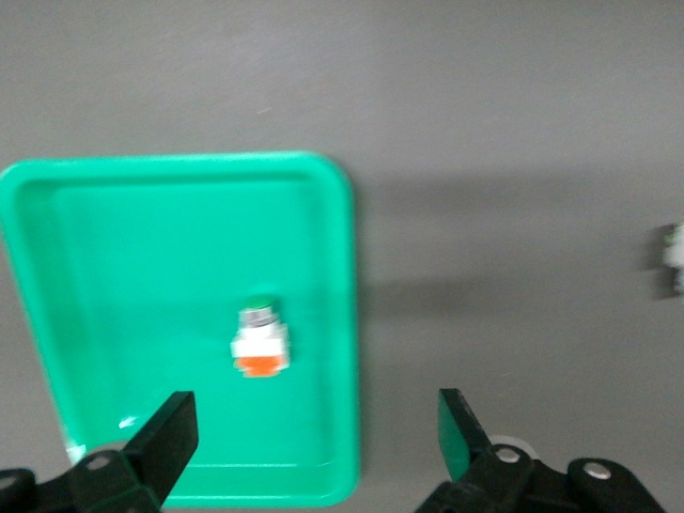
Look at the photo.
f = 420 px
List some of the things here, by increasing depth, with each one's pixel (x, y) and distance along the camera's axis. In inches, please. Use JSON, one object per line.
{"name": "small white plastic part", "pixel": [260, 346], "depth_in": 13.3}
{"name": "green plastic tray", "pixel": [134, 275], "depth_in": 13.9}

